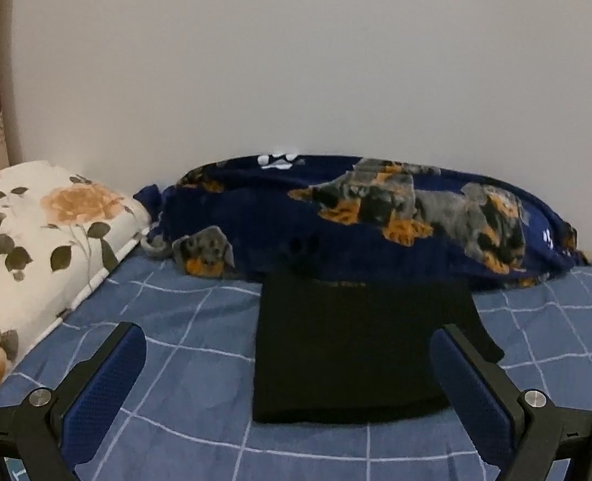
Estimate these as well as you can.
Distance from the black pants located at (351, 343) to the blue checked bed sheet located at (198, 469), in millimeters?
223

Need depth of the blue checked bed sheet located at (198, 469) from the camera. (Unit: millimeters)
256

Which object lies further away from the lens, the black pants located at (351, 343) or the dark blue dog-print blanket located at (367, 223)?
dark blue dog-print blanket

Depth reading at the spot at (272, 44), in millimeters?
534

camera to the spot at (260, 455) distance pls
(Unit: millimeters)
279

